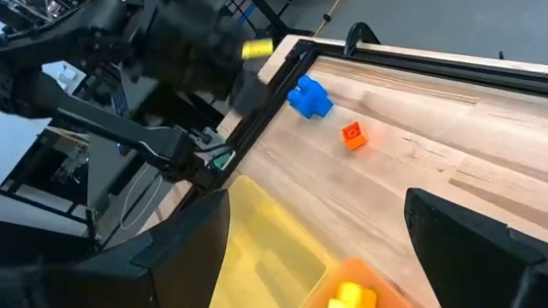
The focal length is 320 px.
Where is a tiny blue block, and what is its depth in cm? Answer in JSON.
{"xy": [307, 98], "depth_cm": 58.6}
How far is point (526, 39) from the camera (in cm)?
132.2
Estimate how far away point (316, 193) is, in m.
0.514
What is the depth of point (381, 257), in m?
0.396
